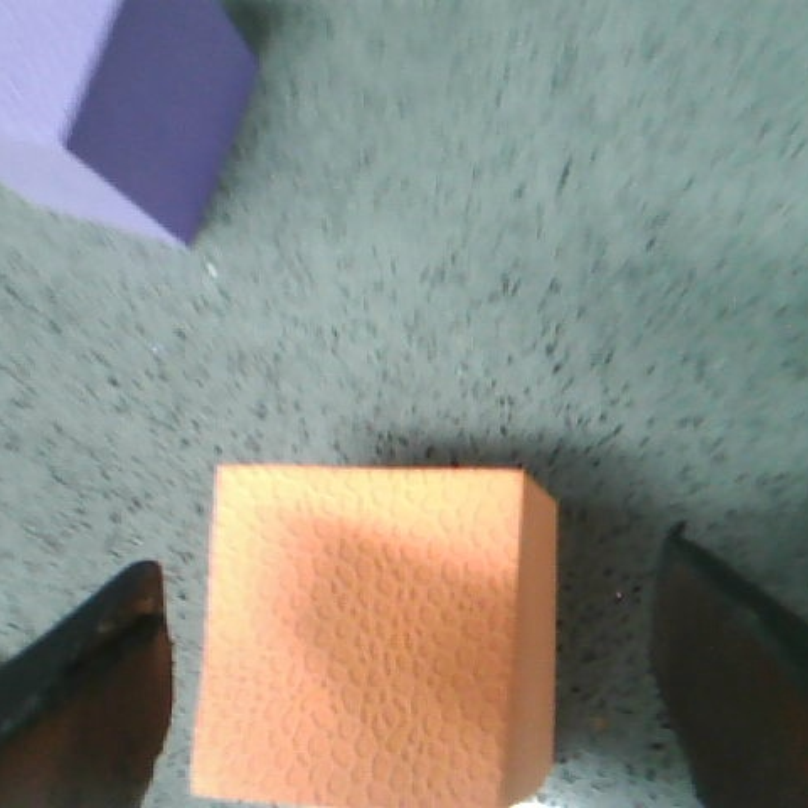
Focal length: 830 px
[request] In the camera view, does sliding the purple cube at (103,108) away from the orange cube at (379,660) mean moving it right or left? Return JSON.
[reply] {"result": "left"}
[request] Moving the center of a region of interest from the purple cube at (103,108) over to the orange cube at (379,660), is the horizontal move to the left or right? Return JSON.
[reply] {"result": "right"}
